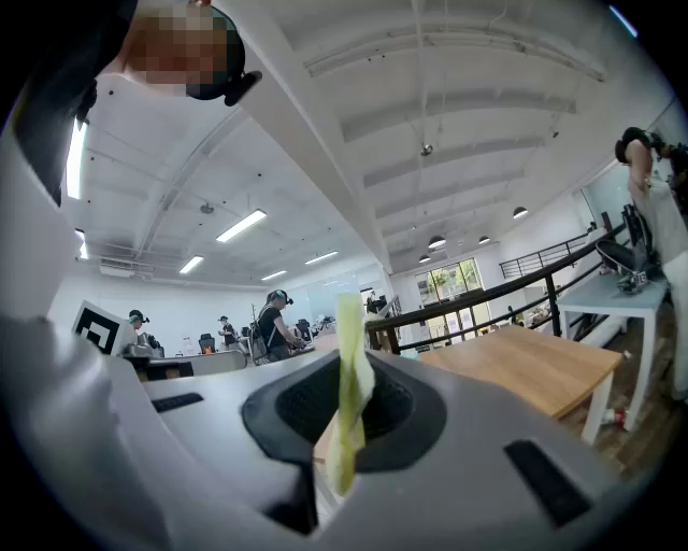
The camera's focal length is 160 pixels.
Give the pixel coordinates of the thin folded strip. (347, 386)
